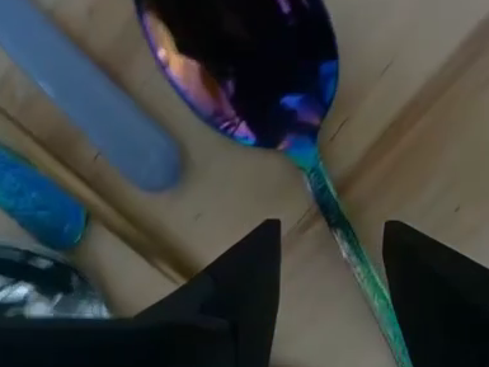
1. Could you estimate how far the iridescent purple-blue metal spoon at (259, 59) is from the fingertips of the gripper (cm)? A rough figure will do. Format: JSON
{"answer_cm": 5}
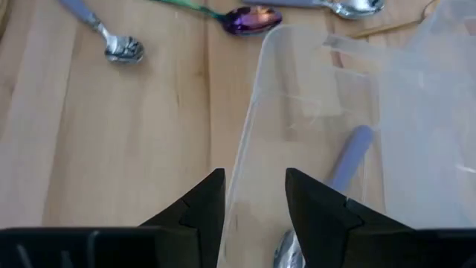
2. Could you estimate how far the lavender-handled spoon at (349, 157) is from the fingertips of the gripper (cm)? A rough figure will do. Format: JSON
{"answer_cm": 15}
